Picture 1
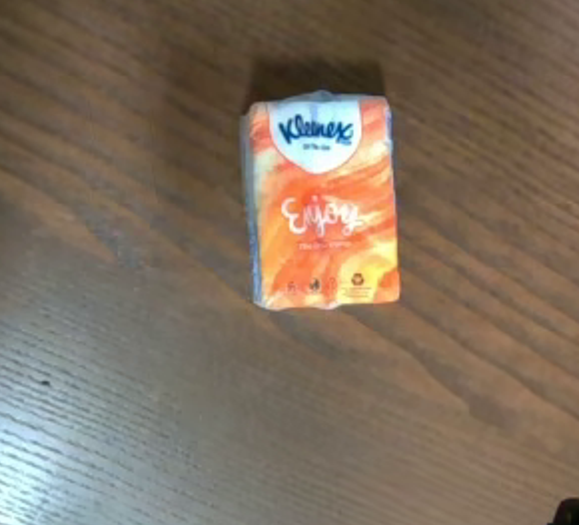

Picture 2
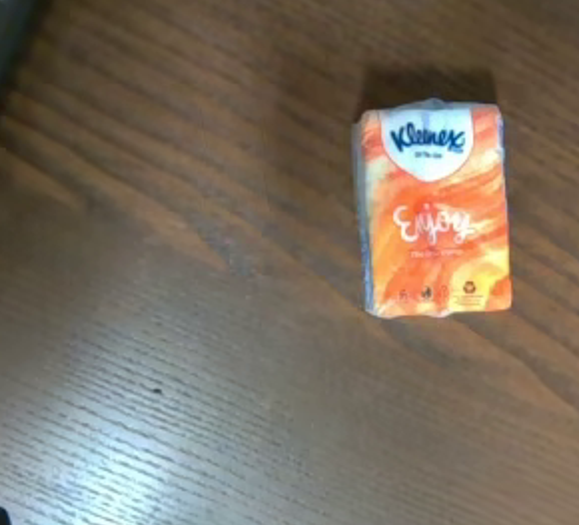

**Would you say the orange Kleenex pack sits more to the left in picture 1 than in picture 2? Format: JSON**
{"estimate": "yes"}

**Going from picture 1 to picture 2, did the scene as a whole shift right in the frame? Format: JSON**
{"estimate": "yes"}

